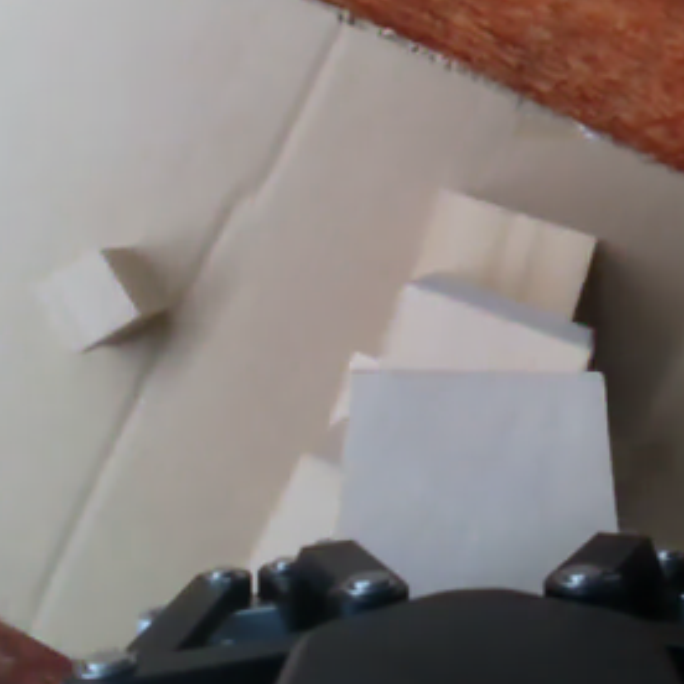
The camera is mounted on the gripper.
Sliding the block at (519, 254) straight sideways out of the frame, which way is the shorter trip, left or right? right
Which side edge of the image is the plain pale wooden cube at (100, 293) not nearer to than the block at (519, 254), right or left? right
Would a gripper entering from the left border of the photo reach the plain pale wooden cube at (100, 293) sooner than one entering from the right border? yes
